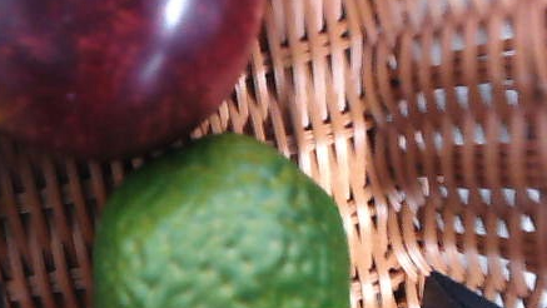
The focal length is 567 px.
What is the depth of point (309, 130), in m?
0.156
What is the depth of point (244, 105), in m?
0.153
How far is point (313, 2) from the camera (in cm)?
14.9
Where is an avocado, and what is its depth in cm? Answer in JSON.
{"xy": [225, 305], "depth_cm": 9.5}
